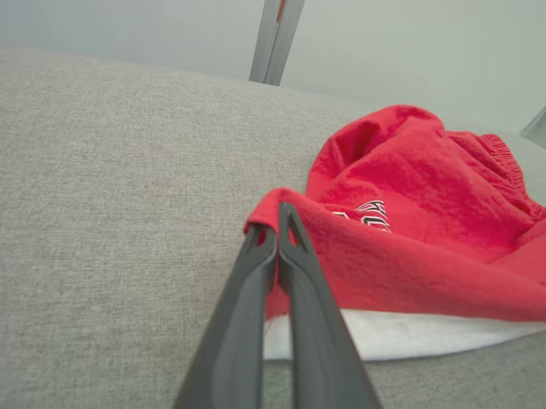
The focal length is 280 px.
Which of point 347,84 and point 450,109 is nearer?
point 347,84

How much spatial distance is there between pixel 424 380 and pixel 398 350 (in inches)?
0.69

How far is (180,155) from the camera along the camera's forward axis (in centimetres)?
19.0

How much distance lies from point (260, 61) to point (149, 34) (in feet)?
0.73

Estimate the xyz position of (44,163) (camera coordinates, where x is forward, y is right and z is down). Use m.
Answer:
(0.154, -0.133, -0.023)

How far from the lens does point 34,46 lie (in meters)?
0.46

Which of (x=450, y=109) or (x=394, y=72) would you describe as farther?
(x=450, y=109)

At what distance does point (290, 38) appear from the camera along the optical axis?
22.52 inches

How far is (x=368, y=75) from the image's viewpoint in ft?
2.20

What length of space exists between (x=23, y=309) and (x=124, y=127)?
0.13 m

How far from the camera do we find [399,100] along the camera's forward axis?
0.74 metres

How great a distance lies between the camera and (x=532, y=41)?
718mm

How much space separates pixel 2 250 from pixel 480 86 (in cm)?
104.3

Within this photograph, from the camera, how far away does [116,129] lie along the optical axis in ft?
0.63

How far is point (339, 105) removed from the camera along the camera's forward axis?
0.34 m

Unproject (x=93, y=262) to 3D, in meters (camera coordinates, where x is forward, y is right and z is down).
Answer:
(0.126, -0.083, 0.027)

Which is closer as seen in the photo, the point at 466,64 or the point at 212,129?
the point at 212,129

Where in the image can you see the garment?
(416, 243)
